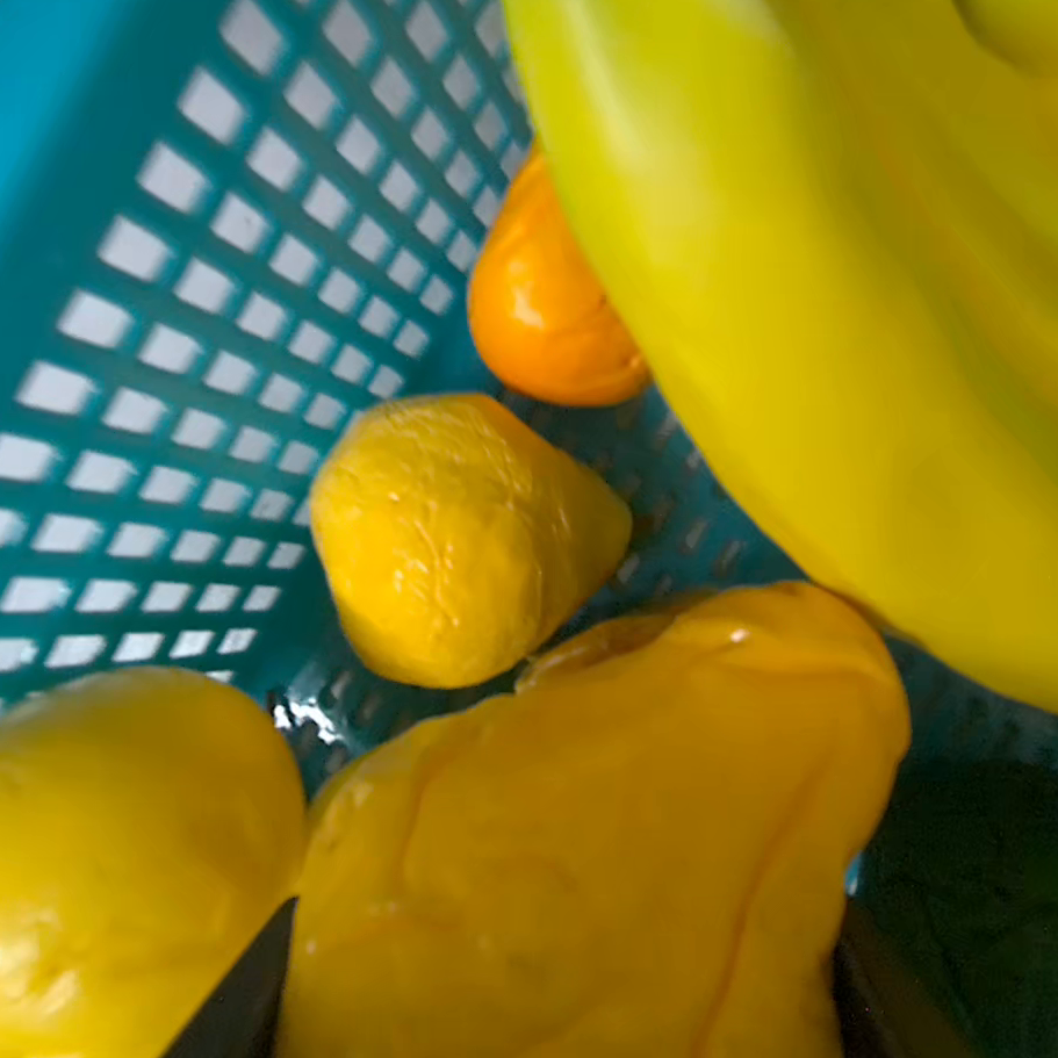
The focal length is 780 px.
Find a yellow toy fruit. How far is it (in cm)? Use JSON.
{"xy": [560, 1014], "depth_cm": 6.5}
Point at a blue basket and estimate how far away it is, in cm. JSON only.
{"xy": [173, 254], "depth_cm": 11.2}
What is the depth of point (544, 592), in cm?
14.1
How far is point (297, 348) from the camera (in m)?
0.145
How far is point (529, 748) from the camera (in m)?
0.077
